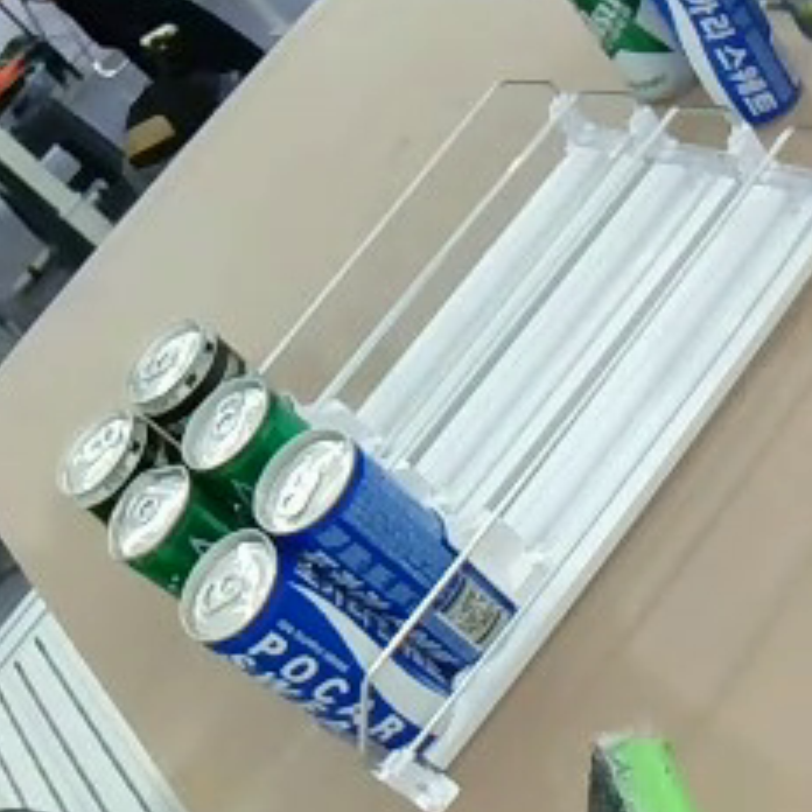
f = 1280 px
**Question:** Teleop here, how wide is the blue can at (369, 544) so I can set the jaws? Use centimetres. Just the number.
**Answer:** 5.6

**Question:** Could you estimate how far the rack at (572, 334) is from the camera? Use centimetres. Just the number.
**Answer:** 68.0

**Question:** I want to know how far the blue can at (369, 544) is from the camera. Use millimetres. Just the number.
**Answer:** 519

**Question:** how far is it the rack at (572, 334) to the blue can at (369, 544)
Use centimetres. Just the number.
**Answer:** 22.2

